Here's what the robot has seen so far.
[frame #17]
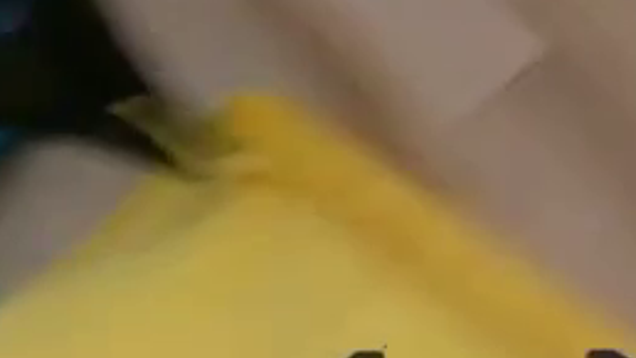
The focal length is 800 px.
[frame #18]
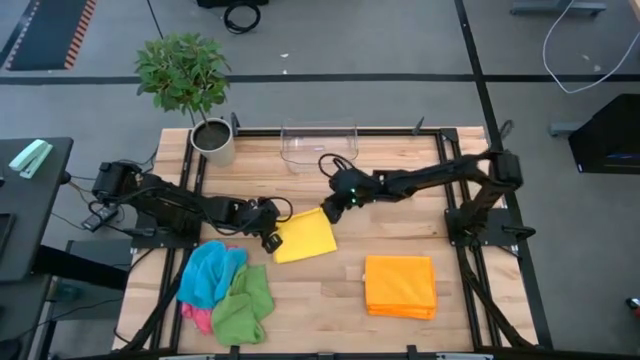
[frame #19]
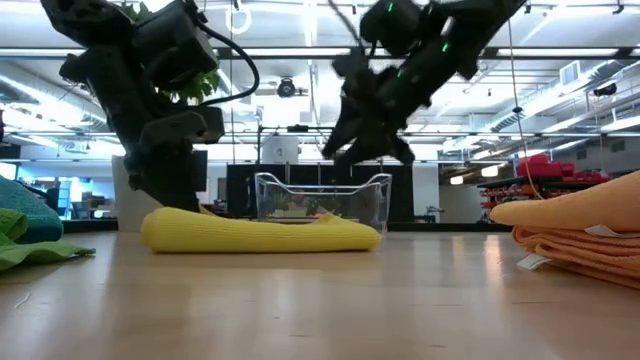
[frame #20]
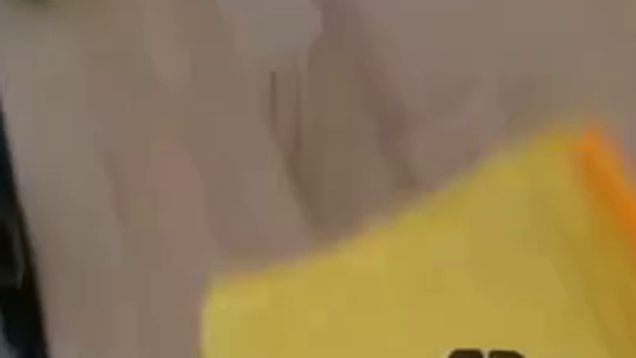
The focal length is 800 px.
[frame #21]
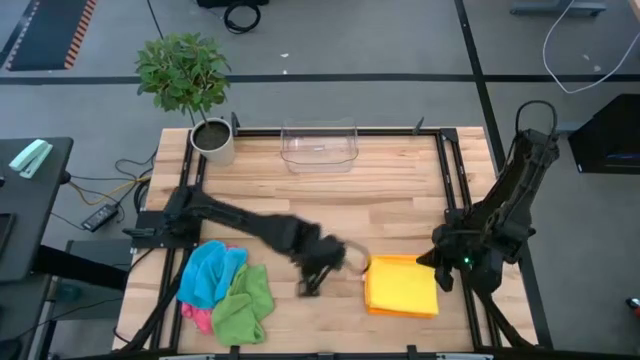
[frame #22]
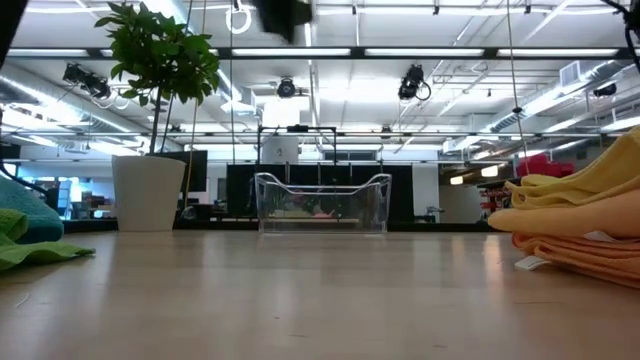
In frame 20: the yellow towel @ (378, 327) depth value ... 30.6 centimeters.
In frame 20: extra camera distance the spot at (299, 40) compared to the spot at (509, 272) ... 10.8 centimeters.
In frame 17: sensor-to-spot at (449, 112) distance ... 25.0 centimeters.
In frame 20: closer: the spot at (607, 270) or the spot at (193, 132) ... The spot at (607, 270).
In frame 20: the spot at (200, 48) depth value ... 43.1 centimeters.
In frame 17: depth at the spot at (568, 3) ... 24.3 centimeters.
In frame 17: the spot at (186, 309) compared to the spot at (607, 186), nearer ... The spot at (607, 186).
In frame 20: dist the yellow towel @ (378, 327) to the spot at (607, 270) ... 8.9 centimeters.
